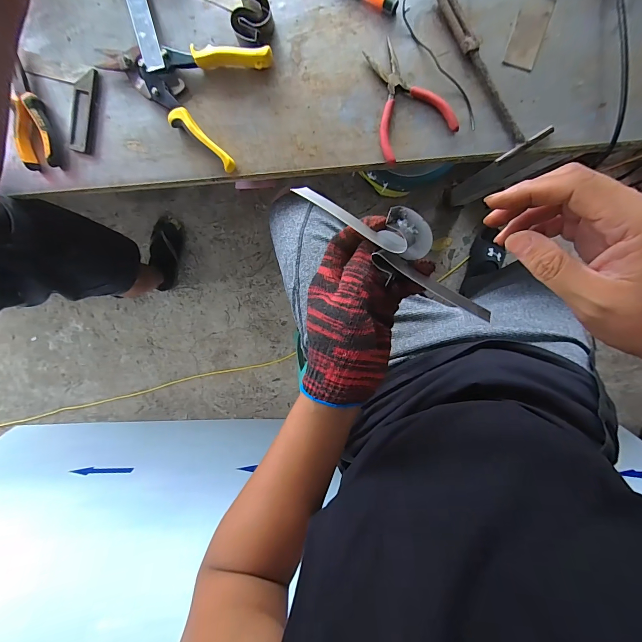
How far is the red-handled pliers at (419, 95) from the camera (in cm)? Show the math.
Opposite edges: (387, 38), (390, 164)
Real size across the line of sight ≈ 16.8 cm
Size in the image = sqrt((390 - 387)^2 + (164 - 38)^2) = 126 px
Focal length ≈ 330 px
Distance from the camera = focal length * real size / size in the image = 330 * 16.8 / 126 = 44.0 cm
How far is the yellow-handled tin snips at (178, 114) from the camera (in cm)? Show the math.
Opposite edges: (96, 66), (270, 66)
Real size across the line of sight ≈ 23.7 cm
Size in the image = 270 - 96 = 174 px
Distance from the camera = focal length * real size / size in the image = 330 * 23.7 / 174 = 44.9 cm
